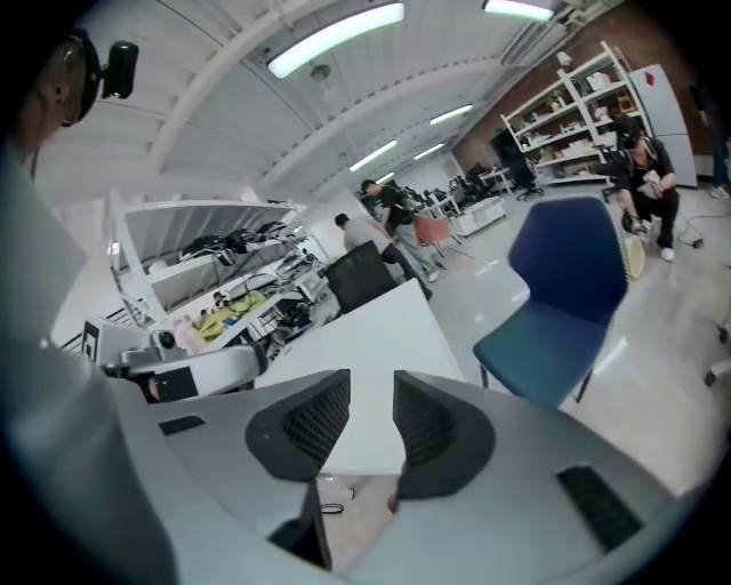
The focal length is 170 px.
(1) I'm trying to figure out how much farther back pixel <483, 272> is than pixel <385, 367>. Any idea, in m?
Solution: 1.48 meters
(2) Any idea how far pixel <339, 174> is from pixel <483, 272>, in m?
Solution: 4.36 meters
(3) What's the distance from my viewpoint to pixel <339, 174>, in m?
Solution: 4.21 meters
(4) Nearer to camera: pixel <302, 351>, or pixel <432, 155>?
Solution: pixel <302, 351>
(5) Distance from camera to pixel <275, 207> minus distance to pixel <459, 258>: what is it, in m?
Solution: -0.78 meters
